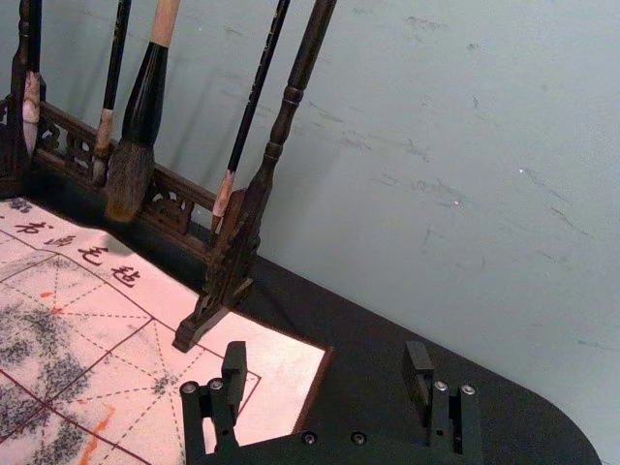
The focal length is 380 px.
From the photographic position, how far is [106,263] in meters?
0.332

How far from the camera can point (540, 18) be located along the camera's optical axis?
314 millimetres

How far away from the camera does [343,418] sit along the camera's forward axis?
0.292m

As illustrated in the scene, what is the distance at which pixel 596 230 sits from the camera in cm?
35.0

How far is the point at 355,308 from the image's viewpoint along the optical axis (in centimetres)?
42.2

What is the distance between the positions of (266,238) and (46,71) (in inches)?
13.45

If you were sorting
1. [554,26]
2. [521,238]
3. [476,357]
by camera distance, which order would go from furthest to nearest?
[476,357], [521,238], [554,26]

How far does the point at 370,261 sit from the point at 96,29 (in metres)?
0.404

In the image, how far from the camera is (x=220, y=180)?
0.441m

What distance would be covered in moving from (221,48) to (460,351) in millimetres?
415

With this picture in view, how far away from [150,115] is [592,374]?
0.485 m

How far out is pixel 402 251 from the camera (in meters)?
0.406

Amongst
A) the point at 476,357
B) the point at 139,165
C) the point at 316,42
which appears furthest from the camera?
the point at 476,357

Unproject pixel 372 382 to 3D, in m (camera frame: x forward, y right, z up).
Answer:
(0.336, 0.057, -0.132)

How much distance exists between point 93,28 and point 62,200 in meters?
0.199

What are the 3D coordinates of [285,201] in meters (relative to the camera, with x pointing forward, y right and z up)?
(0.424, -0.025, 0.035)

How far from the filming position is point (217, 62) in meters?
0.400

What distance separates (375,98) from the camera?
36.8 centimetres

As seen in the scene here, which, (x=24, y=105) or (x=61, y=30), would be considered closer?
(x=24, y=105)

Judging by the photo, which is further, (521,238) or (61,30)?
(61,30)

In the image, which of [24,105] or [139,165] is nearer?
[139,165]

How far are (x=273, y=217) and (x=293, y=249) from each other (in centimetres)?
4.3

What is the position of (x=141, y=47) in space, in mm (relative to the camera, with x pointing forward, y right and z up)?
(418, -183, 204)
